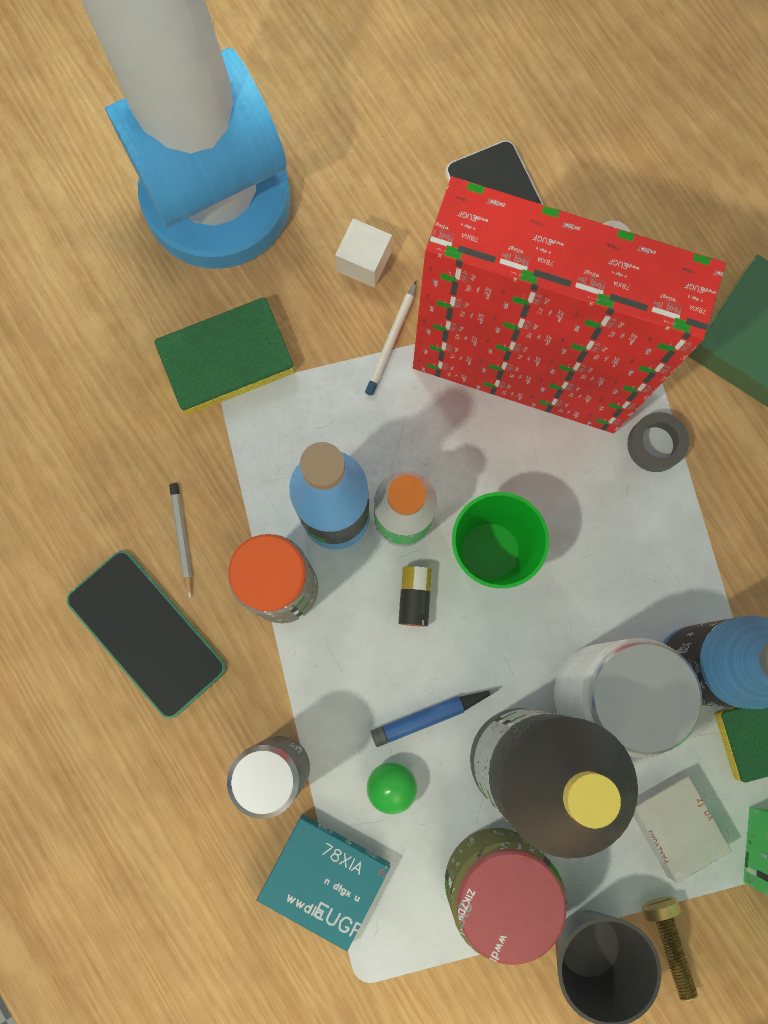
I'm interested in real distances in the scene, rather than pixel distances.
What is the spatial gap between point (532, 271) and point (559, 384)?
0.189 m

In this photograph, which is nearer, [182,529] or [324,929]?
[324,929]

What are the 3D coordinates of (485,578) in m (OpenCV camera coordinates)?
(0.089, 0.058, 0.925)

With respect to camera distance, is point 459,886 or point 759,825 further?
point 759,825

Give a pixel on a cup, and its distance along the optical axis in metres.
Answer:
[500, 540], 0.930 metres

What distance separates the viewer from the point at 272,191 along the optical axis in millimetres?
949

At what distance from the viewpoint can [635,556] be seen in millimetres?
933

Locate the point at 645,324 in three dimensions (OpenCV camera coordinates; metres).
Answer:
(0.172, -0.124, 0.694)

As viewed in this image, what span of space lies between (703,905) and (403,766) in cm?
28.0

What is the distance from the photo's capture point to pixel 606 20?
101.5cm

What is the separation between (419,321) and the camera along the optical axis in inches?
32.71

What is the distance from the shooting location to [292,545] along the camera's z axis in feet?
2.594

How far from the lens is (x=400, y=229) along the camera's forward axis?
3.217 feet

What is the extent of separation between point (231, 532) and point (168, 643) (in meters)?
0.111

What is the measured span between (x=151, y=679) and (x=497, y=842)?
322 mm

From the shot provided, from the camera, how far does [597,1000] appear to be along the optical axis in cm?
83.0

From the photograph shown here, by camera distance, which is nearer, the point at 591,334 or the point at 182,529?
the point at 591,334

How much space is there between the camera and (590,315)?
2.327ft

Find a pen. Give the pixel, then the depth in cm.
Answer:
(390, 341), 95.5 cm
